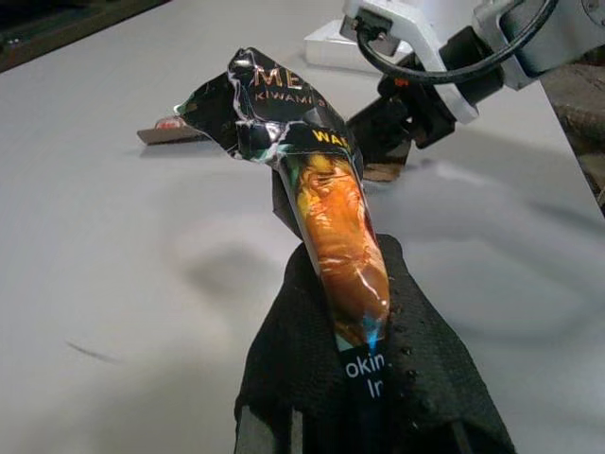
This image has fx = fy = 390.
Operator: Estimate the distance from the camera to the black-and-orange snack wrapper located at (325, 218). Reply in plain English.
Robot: The z-distance from the camera to the black-and-orange snack wrapper located at (325, 218) is 6.9 centimeters.
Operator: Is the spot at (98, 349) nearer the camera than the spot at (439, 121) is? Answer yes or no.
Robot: Yes
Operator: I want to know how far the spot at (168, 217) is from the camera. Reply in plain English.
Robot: The camera is separated from the spot at (168, 217) by 26.6 centimeters.
